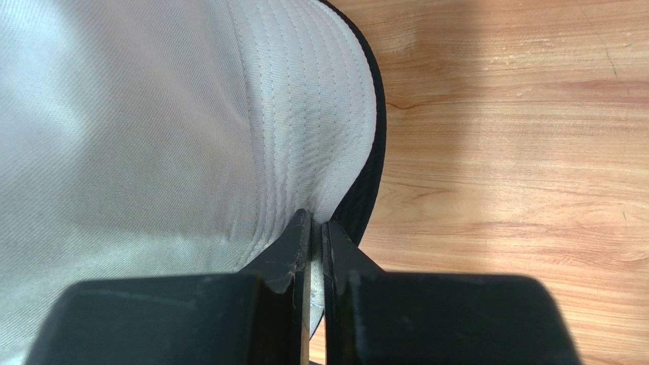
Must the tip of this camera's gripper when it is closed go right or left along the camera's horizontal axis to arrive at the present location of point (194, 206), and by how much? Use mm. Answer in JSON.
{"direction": "left", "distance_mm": 53}

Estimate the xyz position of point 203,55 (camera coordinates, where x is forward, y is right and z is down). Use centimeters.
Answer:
(14.6, -5.3, -5.7)

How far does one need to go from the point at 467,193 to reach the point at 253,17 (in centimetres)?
18.3

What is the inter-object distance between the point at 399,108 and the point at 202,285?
230 mm

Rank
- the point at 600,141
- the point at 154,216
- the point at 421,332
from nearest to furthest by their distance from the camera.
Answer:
the point at 421,332 < the point at 154,216 < the point at 600,141

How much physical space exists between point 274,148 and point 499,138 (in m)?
0.16

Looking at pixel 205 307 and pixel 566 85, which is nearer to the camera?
pixel 205 307

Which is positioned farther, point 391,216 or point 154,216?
point 391,216

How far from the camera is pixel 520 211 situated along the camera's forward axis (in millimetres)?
225

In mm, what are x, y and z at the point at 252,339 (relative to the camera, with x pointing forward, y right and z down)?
(37, -8, 18)

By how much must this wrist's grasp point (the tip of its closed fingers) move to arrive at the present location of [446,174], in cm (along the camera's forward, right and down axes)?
(9.0, 9.3, -2.2)

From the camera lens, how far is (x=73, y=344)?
0.03m

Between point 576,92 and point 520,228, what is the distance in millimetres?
94

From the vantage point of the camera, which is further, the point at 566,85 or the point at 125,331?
the point at 566,85

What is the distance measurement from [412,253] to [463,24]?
0.558 ft

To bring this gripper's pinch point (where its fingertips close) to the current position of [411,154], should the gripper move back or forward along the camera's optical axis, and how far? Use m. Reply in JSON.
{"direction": "forward", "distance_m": 0.097}

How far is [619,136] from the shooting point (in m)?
0.19

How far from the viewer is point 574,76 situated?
0.20m

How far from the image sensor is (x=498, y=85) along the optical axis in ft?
0.70

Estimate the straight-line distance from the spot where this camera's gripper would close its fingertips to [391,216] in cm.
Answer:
12.8

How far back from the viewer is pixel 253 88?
0.15 m

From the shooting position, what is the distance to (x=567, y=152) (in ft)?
0.68

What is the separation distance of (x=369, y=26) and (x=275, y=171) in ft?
0.51

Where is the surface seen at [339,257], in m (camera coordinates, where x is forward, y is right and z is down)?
(0.091, 0.005, 0.021)

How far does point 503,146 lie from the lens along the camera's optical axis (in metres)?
0.22

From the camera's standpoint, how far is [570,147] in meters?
0.20

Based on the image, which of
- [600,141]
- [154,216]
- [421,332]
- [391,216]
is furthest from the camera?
[391,216]
